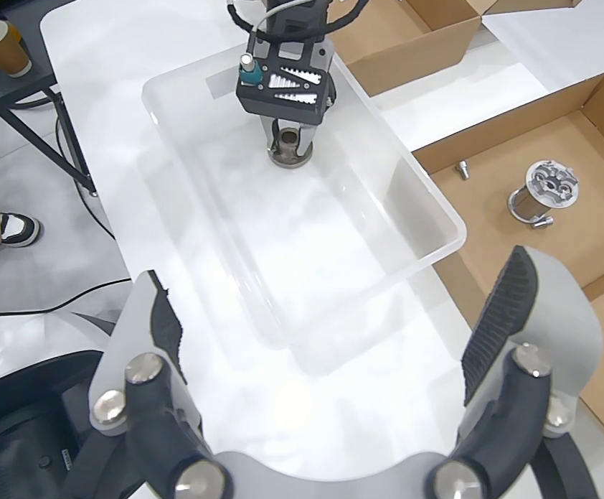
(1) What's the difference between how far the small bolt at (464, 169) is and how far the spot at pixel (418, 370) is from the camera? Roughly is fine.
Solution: Around 57mm.
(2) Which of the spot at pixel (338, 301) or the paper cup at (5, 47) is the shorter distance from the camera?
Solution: The spot at pixel (338, 301).
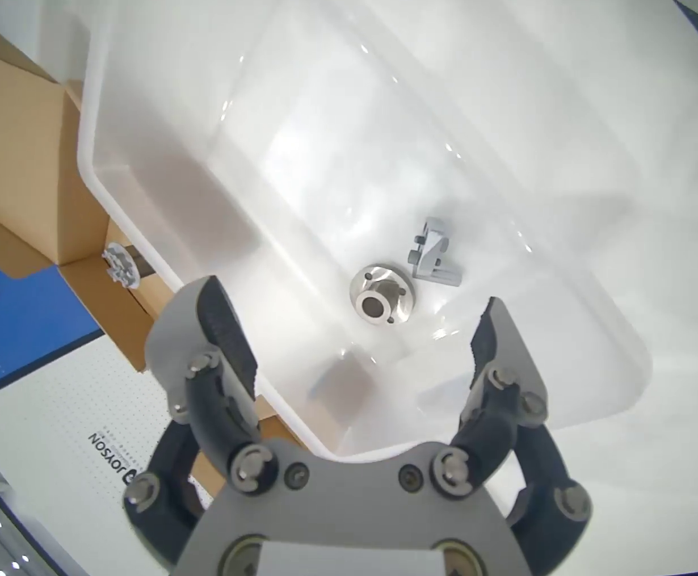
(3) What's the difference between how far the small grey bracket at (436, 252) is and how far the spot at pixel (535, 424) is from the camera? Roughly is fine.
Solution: Around 107mm.
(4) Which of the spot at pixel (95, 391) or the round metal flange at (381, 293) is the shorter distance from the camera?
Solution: The round metal flange at (381, 293).
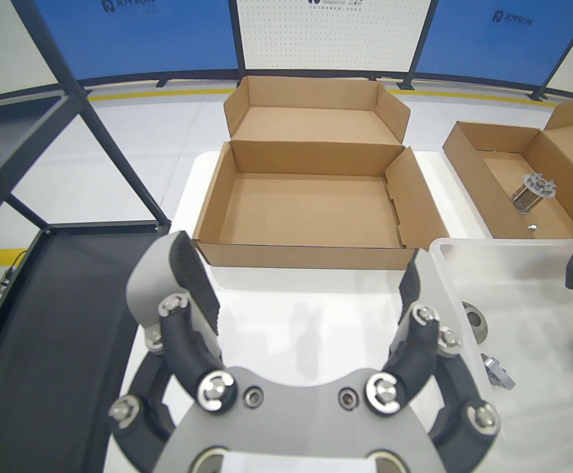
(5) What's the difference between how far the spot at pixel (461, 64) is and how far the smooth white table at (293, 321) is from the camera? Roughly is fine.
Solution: Around 1390mm.
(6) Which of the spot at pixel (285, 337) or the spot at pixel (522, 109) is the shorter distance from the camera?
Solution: The spot at pixel (285, 337).
